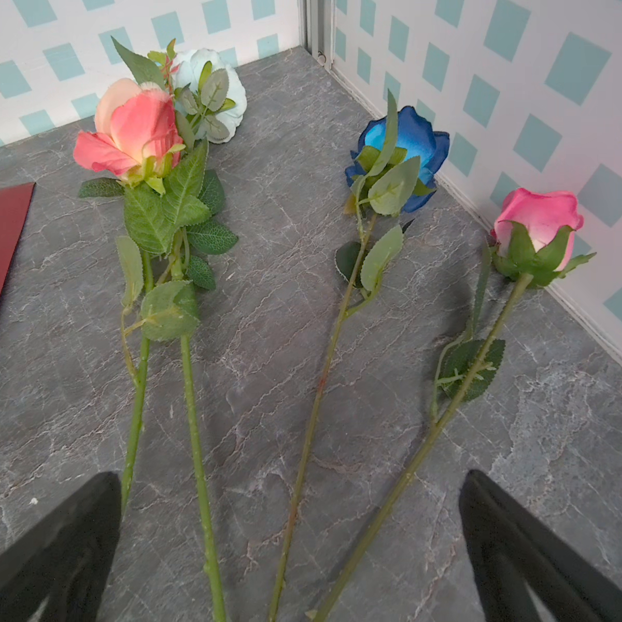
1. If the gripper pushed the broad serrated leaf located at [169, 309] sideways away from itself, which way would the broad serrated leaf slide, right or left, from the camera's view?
left
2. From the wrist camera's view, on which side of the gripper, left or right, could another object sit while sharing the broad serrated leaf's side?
left
